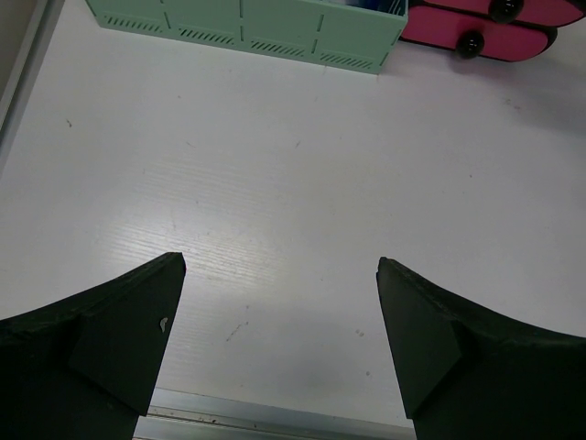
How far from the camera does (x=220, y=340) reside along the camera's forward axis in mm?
351

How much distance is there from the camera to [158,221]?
365 millimetres

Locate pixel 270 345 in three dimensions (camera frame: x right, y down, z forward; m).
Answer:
(-0.022, 0.121, 0.356)

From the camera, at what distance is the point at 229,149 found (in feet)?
1.275

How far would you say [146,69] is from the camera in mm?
395

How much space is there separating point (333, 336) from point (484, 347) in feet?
1.026

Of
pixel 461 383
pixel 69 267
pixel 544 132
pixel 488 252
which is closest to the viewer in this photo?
pixel 461 383

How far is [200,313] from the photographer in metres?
0.354

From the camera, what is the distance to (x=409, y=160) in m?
0.412

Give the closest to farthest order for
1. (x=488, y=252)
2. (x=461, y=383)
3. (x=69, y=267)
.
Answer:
(x=461, y=383) → (x=69, y=267) → (x=488, y=252)

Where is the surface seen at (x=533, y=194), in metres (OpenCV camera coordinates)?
(0.285, -0.034, 0.423)

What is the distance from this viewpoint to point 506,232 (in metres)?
0.409

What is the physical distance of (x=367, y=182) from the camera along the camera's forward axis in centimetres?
40.0

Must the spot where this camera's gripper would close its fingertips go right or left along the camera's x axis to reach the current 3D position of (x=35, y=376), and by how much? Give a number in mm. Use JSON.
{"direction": "left", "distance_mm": 42}

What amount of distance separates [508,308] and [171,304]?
38.6 centimetres

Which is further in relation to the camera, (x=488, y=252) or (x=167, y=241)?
(x=488, y=252)

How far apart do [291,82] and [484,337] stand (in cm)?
39.4

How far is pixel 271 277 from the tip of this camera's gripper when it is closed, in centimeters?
22.3

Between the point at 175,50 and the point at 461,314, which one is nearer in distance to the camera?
the point at 461,314

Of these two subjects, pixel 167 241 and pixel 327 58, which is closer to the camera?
pixel 167 241

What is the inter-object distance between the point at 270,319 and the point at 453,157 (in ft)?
0.916

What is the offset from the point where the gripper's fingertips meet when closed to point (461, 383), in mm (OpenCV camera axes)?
(42, 18, -73)

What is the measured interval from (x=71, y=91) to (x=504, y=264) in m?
0.510

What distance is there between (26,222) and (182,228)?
5.96 inches

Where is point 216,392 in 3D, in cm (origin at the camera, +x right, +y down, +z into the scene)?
(-7.3, 16.2, 34.2)

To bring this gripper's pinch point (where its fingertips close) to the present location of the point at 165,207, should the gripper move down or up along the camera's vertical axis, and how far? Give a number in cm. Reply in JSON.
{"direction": "up", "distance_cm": 3.3}

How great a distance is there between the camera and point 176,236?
365 mm
